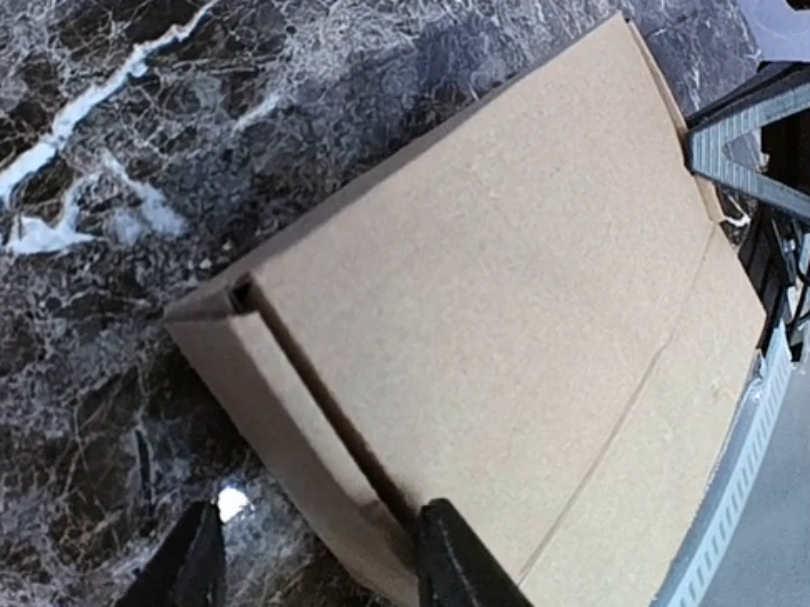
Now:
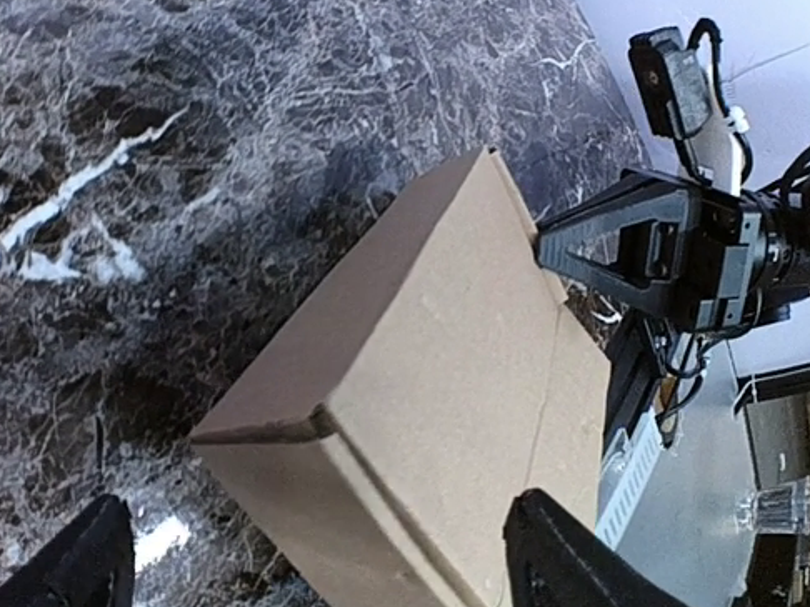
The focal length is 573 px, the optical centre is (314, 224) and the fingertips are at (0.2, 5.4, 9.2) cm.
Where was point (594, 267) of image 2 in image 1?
[759, 173]
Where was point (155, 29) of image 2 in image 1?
out of view
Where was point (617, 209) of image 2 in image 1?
[776, 95]
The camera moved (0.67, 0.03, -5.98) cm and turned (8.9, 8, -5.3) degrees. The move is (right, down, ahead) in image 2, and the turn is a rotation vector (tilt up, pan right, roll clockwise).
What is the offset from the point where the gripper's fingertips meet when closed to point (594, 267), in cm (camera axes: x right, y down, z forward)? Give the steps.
Match in image 1: (759, 173)
Lens distortion: too large to triangulate
Depth by eye ≈ 25.5 cm
Right of the camera ≈ 13.6 cm
Down from the camera ≈ 2.1 cm
From the fingertips = (right, down, depth) - fingertips = (13.6, 2.1, 25.5) - (0.2, 5.4, 9.2) = (13.4, -3.3, 16.3) cm
If I closed now, would that point be between the fingertips? no
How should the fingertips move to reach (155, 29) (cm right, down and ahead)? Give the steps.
Match in image 1: out of view, so can't triangulate
Depth by eye ≈ 22.5 cm
Right of the camera ≈ -6.7 cm
Down from the camera ≈ -8.2 cm
From the fingertips = (right, down, depth) - fingertips = (-6.7, -8.2, 22.5) - (0.2, 5.4, 9.2) = (-6.9, -13.6, 13.3) cm
If I closed now, would that point be between the fingertips? no
